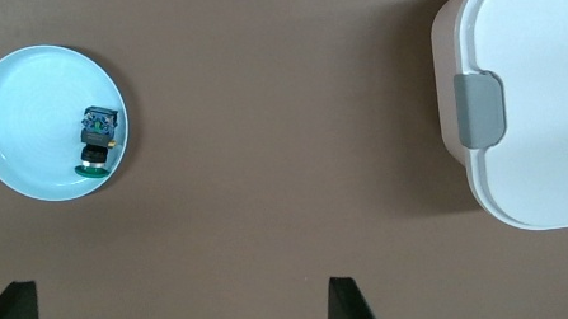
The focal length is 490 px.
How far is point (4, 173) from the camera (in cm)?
59.0
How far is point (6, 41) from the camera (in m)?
0.575
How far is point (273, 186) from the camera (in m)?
0.587
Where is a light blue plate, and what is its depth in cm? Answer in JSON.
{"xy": [33, 95], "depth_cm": 58.2}
